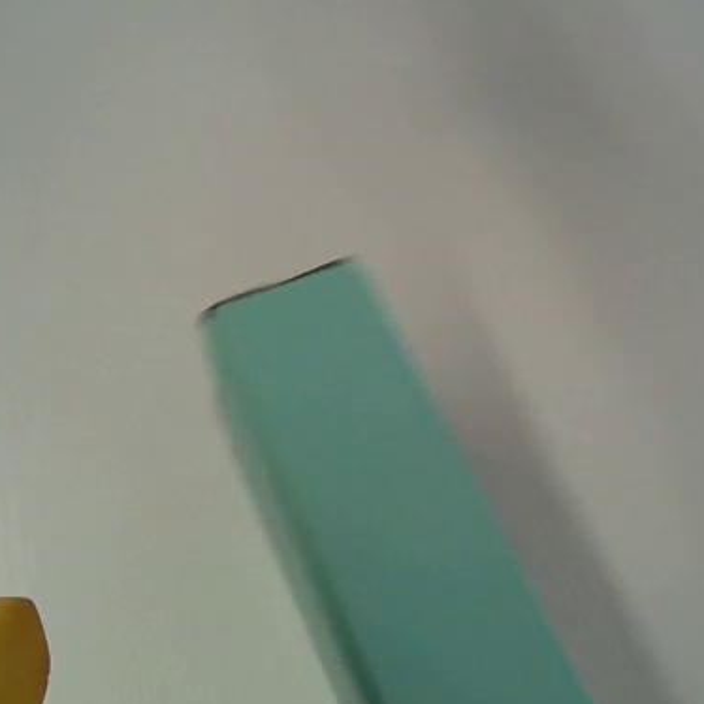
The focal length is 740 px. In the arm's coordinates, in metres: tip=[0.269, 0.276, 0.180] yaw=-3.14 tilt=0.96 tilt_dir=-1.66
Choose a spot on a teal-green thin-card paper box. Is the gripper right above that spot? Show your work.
Teal-green thin-card paper box: at (356, 396)
Where the gripper would land: (361, 702)
Gap right in the picture ≈ -0.008 m
Gap up in the picture ≈ 0.061 m
Picture right, in the arm's axes = (cos(yaw), sin(yaw)) = (cos(-3.14), sin(-3.14)) = (-1.000, -0.002)
Picture up, in the arm's axes = (-sin(yaw), cos(yaw)) = (0.002, -1.000)
Move = gap right × picture right + gap up × picture up = -0.008 × (-1.000, -0.002) + 0.061 × (0.002, -1.000) = (0.008, -0.061) m
Goal = tip + move = (0.269, 0.276) + (0.008, -0.061) = (0.277, 0.215) m
Length of the move = √(0.008² + (-0.061)²) = 0.062 m
Lined up (within 0.02 m)? 0.062 ≥ 0.02, so no
